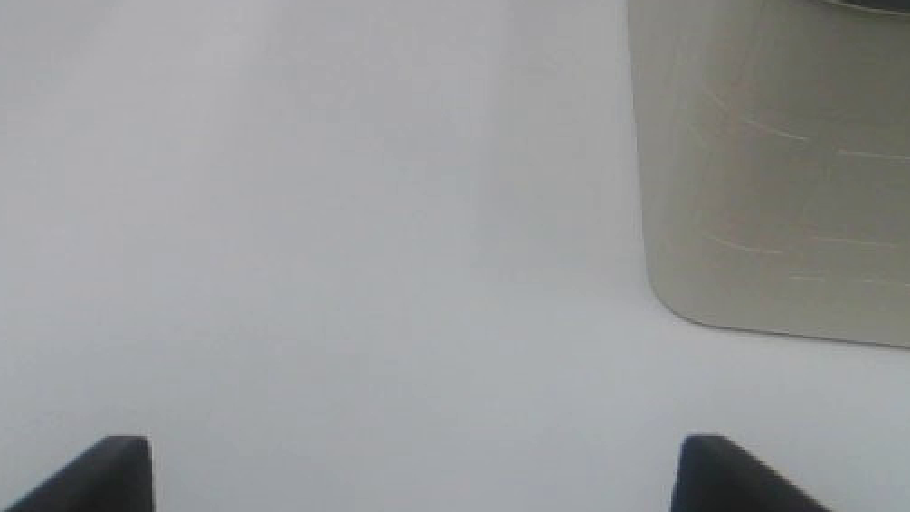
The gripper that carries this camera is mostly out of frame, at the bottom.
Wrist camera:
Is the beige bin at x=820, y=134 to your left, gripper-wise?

no

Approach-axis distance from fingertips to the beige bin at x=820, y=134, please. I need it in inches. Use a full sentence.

The gripper's remaining advance to be level with the beige bin at x=820, y=134 is 8.0 in.

